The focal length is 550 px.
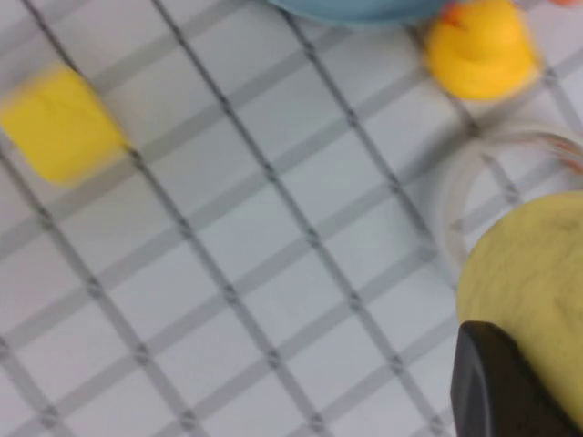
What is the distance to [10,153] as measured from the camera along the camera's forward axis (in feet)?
0.85

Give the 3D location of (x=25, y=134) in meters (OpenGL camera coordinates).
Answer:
(-0.109, 0.037, -0.227)

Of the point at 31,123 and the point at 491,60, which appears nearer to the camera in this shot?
the point at 31,123

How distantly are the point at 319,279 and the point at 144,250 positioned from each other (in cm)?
8.7

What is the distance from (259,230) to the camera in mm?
276

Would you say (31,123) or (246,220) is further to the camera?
(246,220)

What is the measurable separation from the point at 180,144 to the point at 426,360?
0.545 feet

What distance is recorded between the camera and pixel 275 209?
0.28m

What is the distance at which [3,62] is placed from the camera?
25.9 cm

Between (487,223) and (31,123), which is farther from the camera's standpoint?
(487,223)

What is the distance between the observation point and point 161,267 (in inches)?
10.55

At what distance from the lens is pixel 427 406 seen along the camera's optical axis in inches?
11.32

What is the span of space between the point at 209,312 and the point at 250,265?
0.100 feet

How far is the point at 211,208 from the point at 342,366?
0.340ft

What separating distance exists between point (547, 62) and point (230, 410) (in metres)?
0.24

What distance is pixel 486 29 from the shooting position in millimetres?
251

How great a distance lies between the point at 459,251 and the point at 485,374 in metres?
0.20

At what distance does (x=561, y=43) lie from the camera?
0.976 feet

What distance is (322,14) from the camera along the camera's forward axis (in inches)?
10.80

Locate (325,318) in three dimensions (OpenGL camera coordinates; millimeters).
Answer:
(16, -48, -280)

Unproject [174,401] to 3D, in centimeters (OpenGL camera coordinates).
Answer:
(-5.7, -8.5, -26.7)
